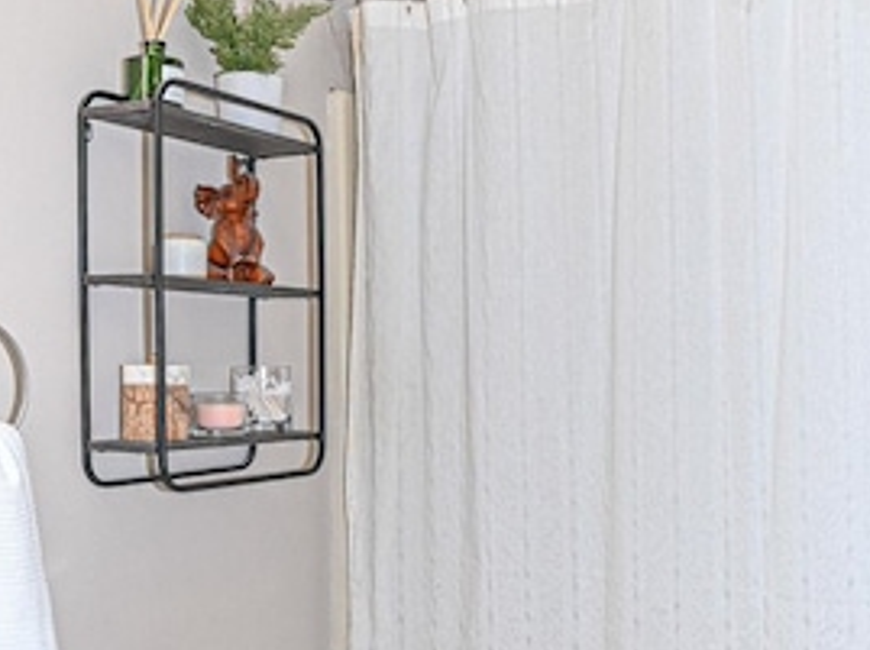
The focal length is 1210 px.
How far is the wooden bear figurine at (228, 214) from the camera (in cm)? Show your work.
Endpoints: (233, 156), (251, 287)
Real size ≈ 20.0 cm
Size in pixels = sqrt((251 - 233)^2 + (287 - 156)^2) = 132 px
Distance from the camera = focal length * real size / size in pixels = 1210 * 20.0 / 132 = 183.3 cm
